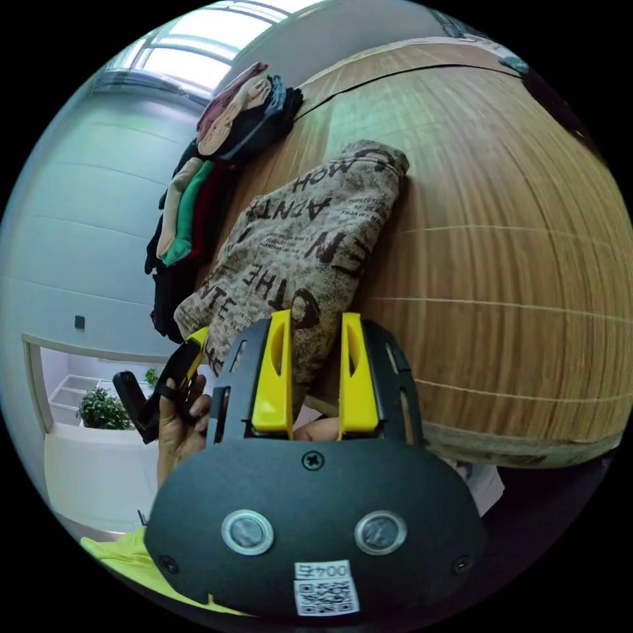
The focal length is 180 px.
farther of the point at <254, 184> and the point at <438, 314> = the point at <254, 184>
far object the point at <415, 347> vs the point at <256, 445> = the point at <415, 347>
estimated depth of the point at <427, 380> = 15.4 cm
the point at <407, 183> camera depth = 17.7 cm
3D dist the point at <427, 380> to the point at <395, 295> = 9.2 cm
